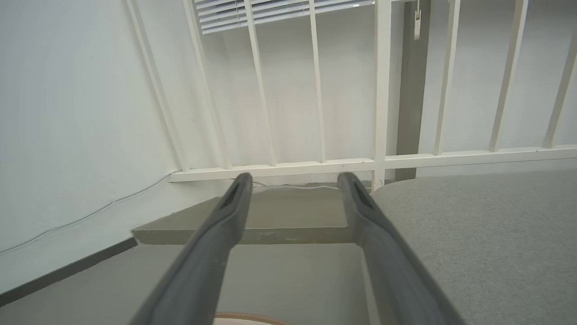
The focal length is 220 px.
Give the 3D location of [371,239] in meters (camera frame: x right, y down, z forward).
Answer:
(0.028, 0.026, 0.075)

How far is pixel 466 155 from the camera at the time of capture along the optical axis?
72.9 cm

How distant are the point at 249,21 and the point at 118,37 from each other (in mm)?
461

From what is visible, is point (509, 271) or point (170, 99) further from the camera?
point (170, 99)

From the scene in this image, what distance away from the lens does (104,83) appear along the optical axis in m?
0.725

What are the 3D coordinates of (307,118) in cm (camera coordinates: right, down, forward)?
(7.9, -19.9, 101.1)

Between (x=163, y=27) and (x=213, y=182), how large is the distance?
2.161 feet

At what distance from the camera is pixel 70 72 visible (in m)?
0.666

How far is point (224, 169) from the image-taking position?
0.898m

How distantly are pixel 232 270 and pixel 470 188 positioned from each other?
2.280ft

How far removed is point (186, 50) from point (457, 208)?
0.986 m

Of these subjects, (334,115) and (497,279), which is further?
(334,115)

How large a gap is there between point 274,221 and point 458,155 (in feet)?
2.238

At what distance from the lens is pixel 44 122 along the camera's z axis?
25.78 inches

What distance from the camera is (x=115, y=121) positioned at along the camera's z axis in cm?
77.0

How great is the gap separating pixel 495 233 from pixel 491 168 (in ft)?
2.295

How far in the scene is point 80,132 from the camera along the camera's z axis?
0.717 m

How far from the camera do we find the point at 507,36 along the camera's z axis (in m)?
0.706

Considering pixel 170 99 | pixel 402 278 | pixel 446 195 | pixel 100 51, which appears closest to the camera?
pixel 402 278

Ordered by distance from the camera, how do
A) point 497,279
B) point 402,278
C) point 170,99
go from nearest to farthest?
point 402,278 → point 497,279 → point 170,99

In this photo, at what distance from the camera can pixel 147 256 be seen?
2.773 feet

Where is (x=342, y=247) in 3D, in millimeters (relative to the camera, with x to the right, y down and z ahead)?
(182, 294, 763)

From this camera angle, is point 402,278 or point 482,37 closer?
point 402,278
